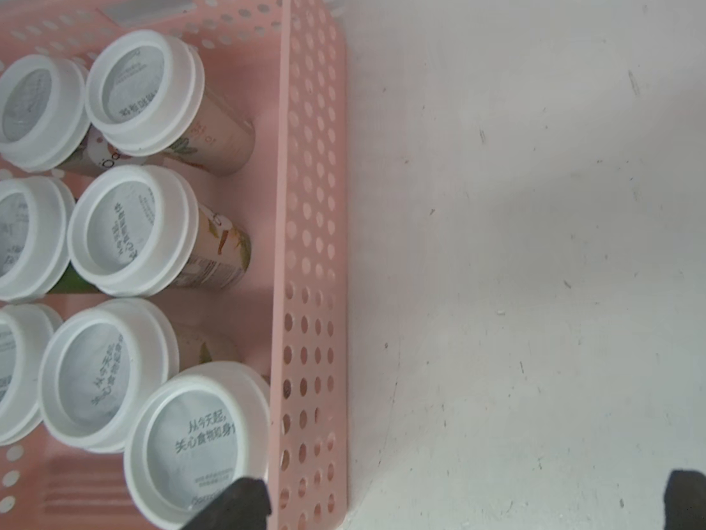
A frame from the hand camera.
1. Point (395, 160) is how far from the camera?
29.0 cm
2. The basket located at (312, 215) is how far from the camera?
25.4 cm
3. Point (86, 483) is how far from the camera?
34.0 cm
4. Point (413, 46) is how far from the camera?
30.1 cm
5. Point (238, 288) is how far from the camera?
32.0 cm
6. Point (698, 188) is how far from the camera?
21.0 cm
